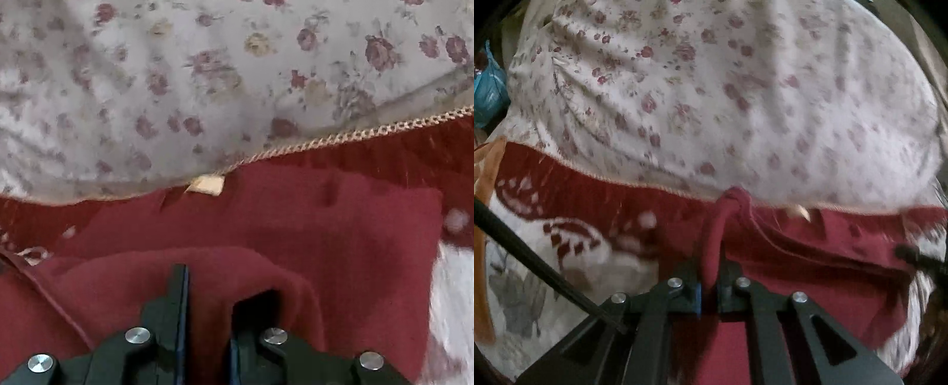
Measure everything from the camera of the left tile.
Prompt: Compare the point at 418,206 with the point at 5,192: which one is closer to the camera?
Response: point at 418,206

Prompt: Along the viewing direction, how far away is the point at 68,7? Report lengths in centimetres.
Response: 30.2

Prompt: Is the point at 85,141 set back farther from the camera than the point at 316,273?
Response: yes

